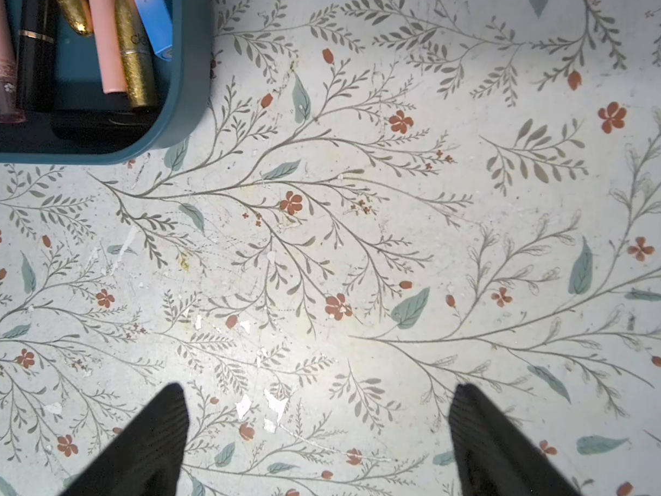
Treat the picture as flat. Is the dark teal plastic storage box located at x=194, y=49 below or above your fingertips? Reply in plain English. The dark teal plastic storage box located at x=194, y=49 appears above the fingertips in the picture.
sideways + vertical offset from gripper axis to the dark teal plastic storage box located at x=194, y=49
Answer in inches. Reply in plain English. The alignment correction needed for the dark teal plastic storage box located at x=194, y=49 in the tool frame is 3.1 in to the left and 2.5 in up.
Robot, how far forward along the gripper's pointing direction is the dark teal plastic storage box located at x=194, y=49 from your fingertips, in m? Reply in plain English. The remaining forward travel before the fingers are even with the dark teal plastic storage box located at x=194, y=49 is 0.164 m.
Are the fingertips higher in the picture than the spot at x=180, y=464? Yes.
